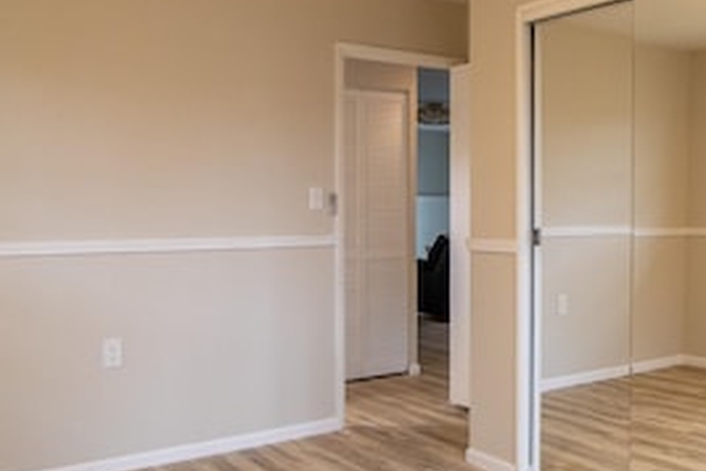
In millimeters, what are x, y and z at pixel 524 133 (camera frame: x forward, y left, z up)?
(3294, -731, 429)

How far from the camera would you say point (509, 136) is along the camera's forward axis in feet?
11.0

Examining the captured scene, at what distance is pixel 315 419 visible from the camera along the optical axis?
4.18 meters

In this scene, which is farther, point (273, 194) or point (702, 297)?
point (273, 194)

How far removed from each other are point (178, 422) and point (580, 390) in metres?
1.86

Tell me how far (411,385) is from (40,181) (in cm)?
269

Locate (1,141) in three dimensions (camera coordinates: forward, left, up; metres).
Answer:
(3.48, 1.40, 0.38)

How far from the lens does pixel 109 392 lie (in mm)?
3703

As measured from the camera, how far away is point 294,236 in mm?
4117

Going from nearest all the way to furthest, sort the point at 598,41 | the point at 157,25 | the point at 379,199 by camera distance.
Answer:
the point at 598,41
the point at 157,25
the point at 379,199

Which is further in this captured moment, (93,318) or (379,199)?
(379,199)

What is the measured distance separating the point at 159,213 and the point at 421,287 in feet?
15.2

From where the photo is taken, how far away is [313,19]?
4.15 metres

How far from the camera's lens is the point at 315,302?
418cm

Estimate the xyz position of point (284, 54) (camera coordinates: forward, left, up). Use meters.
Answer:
(4.07, 0.32, 0.90)

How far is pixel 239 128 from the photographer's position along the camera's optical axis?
156 inches

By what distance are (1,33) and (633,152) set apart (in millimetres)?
2655

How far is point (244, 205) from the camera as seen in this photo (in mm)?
3995

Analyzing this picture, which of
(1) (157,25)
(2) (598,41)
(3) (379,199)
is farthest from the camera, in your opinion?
(3) (379,199)

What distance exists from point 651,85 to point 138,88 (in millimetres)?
2254

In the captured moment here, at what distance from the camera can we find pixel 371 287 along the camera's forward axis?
17.9 ft

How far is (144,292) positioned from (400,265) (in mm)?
2198
